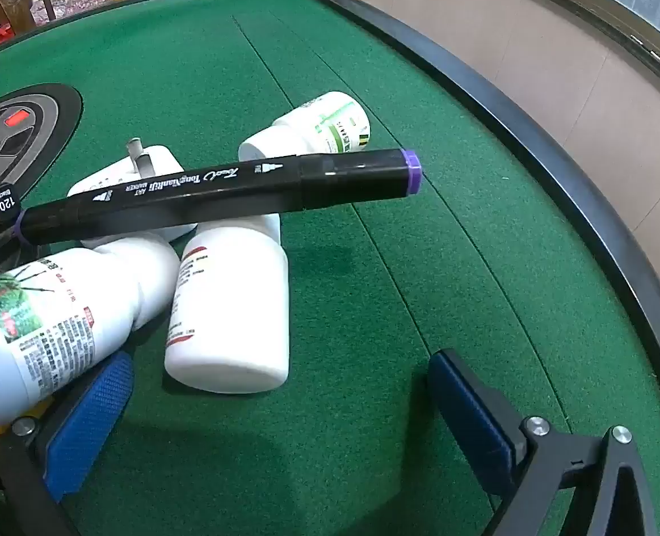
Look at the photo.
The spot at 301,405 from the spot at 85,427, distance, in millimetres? approx 66 mm
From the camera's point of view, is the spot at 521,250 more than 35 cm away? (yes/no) No.
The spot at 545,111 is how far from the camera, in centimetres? Somewhere near 75.2 cm.
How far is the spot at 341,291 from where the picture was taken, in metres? That's 0.133 m.
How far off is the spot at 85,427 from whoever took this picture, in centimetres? I'd say 6.6 cm.
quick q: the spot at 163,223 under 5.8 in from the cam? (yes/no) Yes.
